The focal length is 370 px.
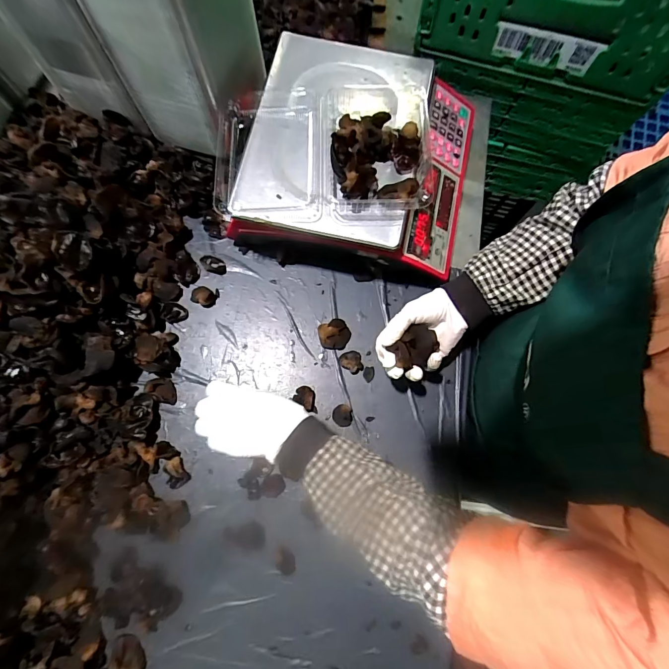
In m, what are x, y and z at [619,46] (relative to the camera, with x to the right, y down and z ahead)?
(0.403, -0.407, 0.520)

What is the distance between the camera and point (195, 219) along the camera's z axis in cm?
58.1

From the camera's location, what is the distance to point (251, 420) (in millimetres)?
420

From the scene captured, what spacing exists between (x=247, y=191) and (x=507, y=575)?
0.475 metres

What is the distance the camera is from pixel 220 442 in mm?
419

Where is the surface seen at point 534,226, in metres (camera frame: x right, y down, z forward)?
(0.234, -0.127, 0.430)

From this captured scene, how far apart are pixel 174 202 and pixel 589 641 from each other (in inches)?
25.54

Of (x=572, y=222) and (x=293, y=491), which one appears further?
(x=293, y=491)

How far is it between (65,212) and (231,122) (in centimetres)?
24.1

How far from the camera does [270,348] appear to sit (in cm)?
53.5

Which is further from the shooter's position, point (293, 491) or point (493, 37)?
point (493, 37)

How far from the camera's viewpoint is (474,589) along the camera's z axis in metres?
0.276

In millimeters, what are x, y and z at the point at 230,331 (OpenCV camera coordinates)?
(-153, -5, 540)

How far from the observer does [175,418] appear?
515 millimetres

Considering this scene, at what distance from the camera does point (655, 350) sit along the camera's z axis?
0.216m

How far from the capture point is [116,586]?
459mm

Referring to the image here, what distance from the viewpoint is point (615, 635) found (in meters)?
0.200

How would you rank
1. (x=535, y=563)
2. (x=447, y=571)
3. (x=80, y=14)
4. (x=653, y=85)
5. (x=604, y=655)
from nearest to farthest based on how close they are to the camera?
1. (x=604, y=655)
2. (x=535, y=563)
3. (x=447, y=571)
4. (x=80, y=14)
5. (x=653, y=85)

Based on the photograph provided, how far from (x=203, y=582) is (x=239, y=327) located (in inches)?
13.20

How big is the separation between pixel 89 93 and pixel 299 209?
1.181ft

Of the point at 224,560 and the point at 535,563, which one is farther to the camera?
the point at 224,560

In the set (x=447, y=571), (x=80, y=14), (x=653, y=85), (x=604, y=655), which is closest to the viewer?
(x=604, y=655)

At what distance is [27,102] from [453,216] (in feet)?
2.359
